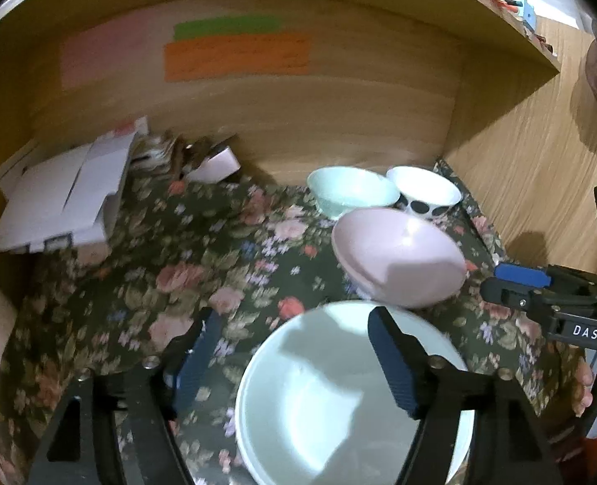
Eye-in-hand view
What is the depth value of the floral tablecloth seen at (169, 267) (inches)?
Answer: 11.2
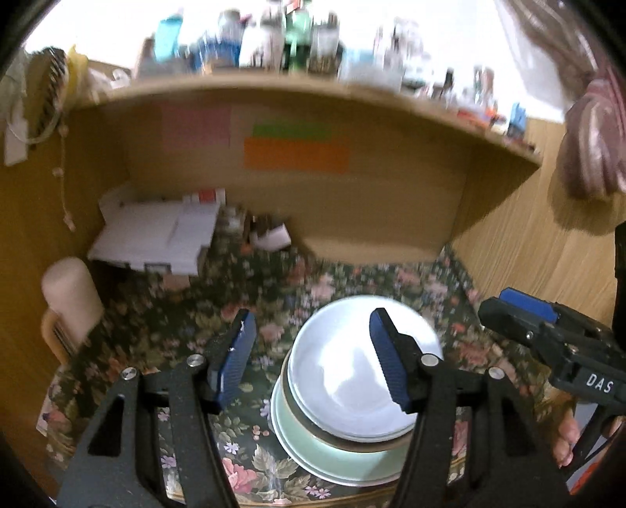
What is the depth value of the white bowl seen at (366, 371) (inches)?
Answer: 9.2
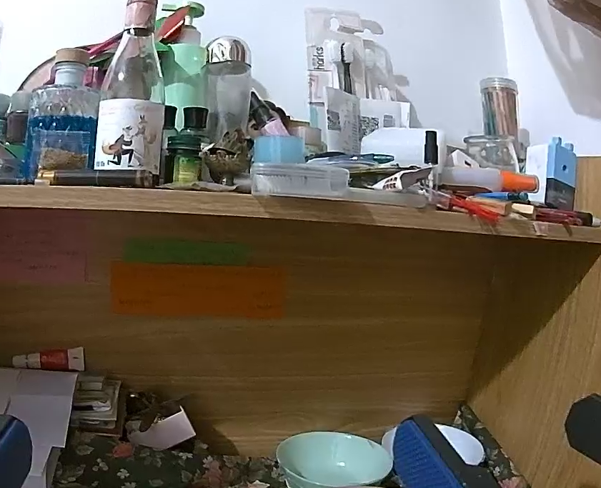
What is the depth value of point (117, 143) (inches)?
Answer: 11.4
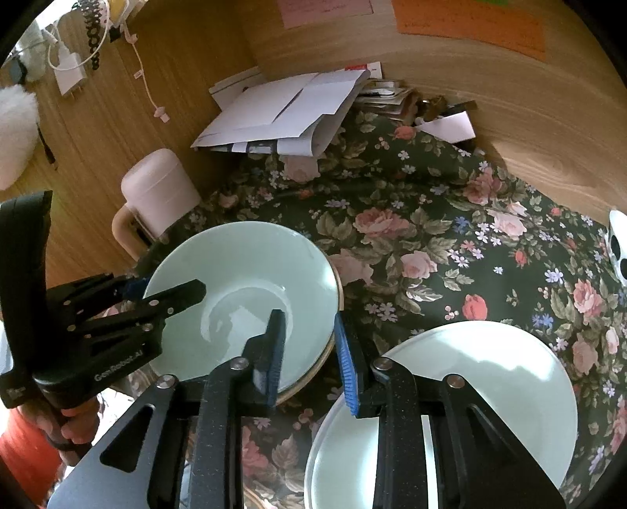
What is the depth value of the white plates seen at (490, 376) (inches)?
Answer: 4.8
